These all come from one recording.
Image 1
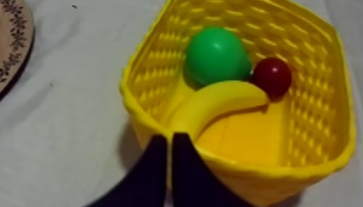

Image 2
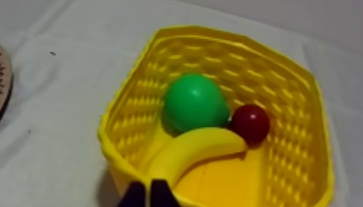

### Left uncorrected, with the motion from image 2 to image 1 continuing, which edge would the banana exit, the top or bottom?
top

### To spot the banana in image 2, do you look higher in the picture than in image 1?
no

